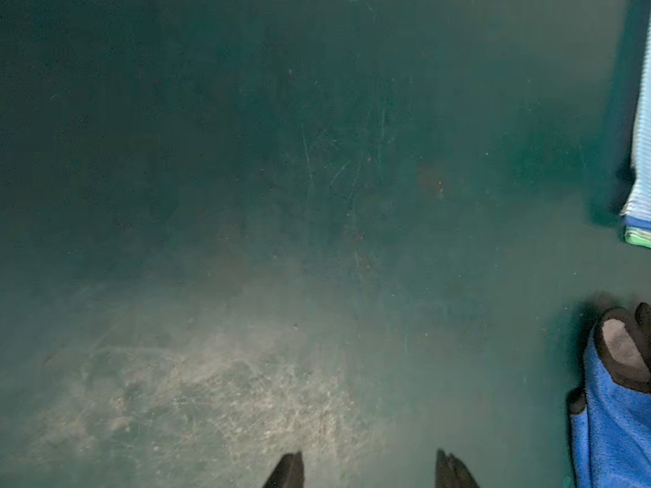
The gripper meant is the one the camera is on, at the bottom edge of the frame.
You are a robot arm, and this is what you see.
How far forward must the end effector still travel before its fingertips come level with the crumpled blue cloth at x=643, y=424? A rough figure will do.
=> 6 in
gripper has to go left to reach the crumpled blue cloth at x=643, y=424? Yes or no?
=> no
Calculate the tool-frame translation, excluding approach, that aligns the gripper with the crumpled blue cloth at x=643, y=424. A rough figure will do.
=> right: 8 in / down: 6 in
